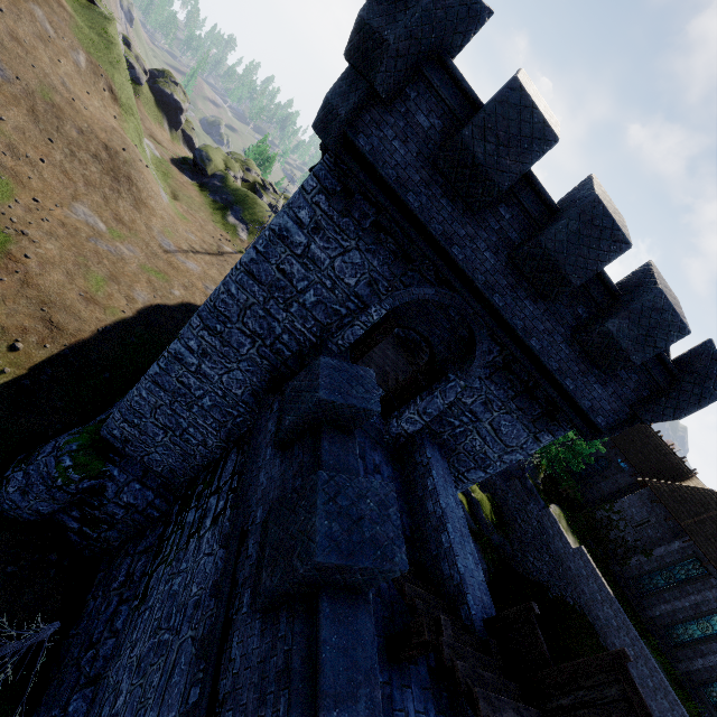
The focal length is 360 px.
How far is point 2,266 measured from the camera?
15977 millimetres

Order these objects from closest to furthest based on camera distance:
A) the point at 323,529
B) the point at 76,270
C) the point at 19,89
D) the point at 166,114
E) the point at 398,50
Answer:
the point at 323,529 → the point at 398,50 → the point at 76,270 → the point at 19,89 → the point at 166,114

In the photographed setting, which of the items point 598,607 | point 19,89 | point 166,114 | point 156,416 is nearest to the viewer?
point 156,416

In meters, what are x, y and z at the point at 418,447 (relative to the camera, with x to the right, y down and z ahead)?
(1.77, 2.63, 10.57)

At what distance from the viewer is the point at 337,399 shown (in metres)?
7.02

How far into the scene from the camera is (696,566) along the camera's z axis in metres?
25.0

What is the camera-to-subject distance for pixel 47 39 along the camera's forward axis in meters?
24.4

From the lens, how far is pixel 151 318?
66.2 ft

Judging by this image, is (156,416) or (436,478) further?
(156,416)

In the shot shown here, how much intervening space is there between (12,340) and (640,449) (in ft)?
143

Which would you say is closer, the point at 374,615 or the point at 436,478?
the point at 374,615

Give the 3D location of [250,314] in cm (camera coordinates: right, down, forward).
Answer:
(-293, -120, 971)

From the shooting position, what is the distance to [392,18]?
239 inches

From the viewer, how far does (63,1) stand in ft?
89.9

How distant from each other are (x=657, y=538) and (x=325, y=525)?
33520mm

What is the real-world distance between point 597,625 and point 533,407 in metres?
24.2

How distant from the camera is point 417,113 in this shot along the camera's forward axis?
6.91m

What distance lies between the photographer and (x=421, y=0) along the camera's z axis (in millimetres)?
5777

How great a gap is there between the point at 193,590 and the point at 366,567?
6.05 meters

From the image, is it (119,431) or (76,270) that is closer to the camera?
(119,431)

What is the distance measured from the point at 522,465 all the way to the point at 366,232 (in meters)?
29.8

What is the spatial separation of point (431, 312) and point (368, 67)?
5.82 m

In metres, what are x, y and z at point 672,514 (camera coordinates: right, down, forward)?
(23.04, 11.46, 26.28)
